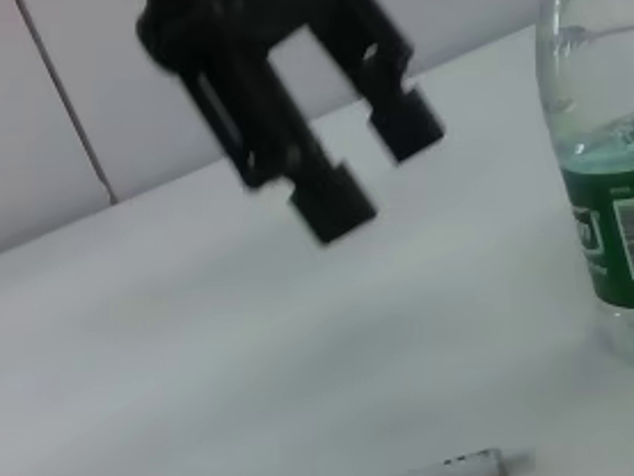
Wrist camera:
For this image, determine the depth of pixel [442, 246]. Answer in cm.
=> around 67.1 cm
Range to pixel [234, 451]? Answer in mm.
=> around 549 mm
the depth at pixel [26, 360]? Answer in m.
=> around 0.710 m
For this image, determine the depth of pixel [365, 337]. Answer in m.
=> around 0.605 m
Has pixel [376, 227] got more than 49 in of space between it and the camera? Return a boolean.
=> false
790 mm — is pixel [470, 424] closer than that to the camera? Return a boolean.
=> true
